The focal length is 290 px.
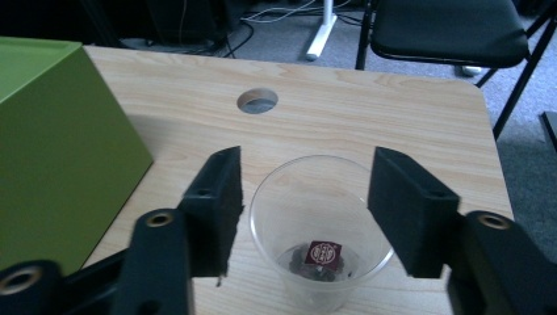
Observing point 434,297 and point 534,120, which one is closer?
point 434,297

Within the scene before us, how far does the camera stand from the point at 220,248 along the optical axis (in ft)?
0.252

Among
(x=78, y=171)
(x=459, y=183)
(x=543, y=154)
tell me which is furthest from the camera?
(x=543, y=154)

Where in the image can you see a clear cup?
[319,230]

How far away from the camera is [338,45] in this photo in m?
1.558

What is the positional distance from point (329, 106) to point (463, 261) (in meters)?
0.271

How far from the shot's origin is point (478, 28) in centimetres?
72.5

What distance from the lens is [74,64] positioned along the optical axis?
0.634 feet

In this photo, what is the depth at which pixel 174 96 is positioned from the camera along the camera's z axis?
365 millimetres

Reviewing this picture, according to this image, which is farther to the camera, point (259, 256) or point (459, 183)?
point (459, 183)

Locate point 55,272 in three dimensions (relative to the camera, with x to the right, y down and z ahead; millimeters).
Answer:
(-44, 23, 56)

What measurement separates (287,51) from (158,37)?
2.238 ft

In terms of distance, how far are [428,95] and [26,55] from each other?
0.371m

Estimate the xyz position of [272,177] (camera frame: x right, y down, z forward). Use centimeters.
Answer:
(-0.3, 1.0, 15.1)

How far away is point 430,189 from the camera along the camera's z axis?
0.073 m

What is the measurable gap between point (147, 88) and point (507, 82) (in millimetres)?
1471

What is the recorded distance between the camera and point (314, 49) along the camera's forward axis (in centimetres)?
150.2

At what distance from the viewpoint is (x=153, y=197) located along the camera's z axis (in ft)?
0.863
